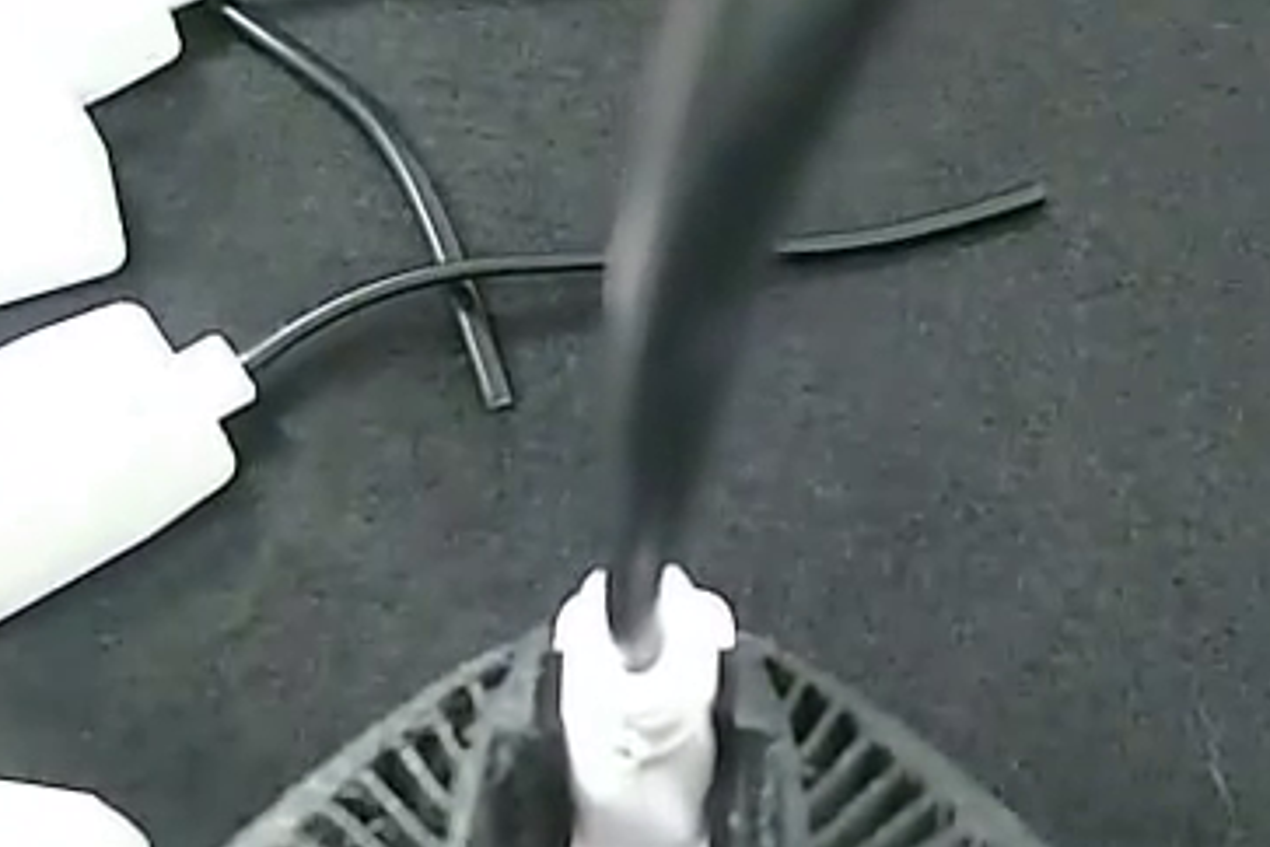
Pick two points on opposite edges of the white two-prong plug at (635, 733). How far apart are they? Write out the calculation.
True size ≈ 1.1 cm
Opposite edges: (565, 733), (711, 733)
Apparent size = 711 − 565 = 146 px
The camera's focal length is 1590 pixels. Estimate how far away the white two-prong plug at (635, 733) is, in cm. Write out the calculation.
Depth = focal length × true size / apparent size = 1590 × 1.1 / 146 = 12.0 cm
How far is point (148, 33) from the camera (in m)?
0.264
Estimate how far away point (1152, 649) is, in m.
0.221
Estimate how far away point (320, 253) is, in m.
0.254
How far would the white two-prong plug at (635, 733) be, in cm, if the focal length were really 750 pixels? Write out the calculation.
Depth = focal length × true size / apparent size = 750 × 1.1 / 146 = 5.7 cm
